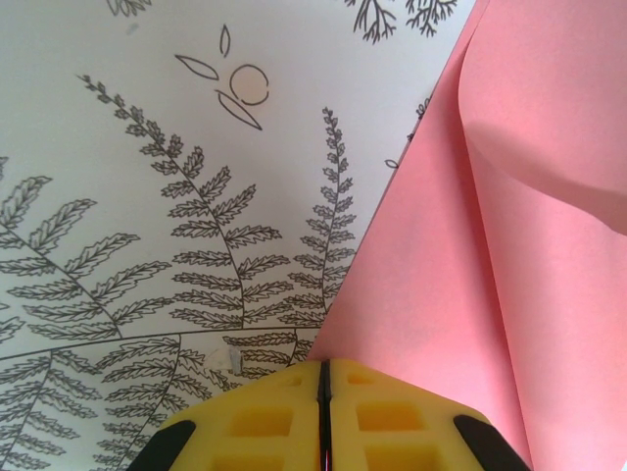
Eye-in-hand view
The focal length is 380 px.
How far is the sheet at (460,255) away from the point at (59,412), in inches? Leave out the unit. 3.7
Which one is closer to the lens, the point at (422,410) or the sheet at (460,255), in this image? point at (422,410)
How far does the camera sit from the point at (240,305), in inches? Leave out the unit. 3.3
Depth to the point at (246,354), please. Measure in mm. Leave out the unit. 87
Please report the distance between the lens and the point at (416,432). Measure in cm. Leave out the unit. 5.8
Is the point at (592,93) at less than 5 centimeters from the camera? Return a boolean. False
